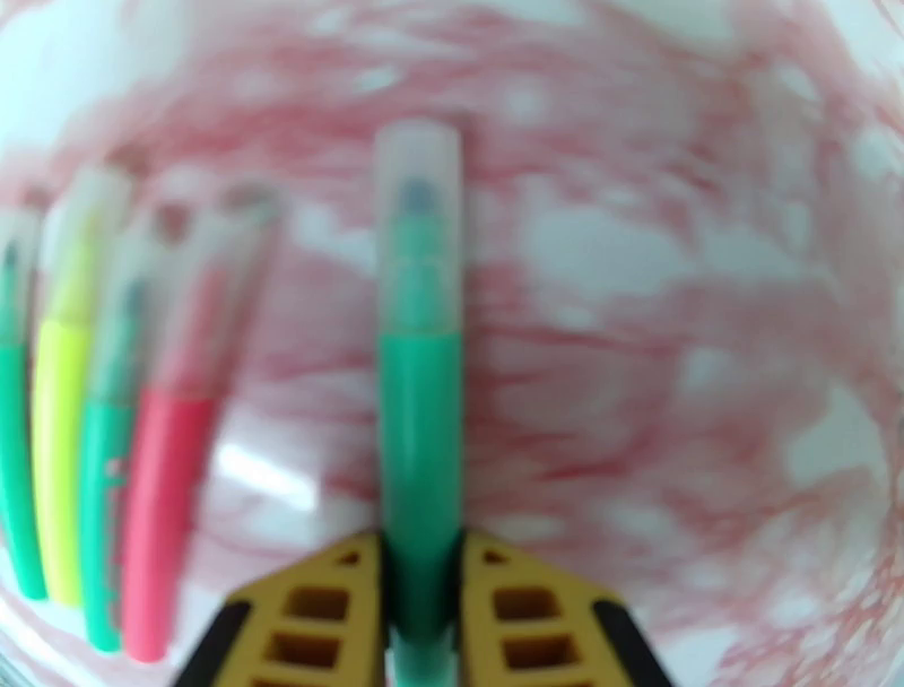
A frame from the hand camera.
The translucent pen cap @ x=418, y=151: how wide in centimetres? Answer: ~1.4 cm.
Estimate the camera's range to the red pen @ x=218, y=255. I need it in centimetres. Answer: ~9.0 cm.
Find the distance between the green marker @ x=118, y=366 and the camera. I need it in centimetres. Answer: ~8.4 cm.
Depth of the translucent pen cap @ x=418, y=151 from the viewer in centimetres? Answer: ~8.0 cm.
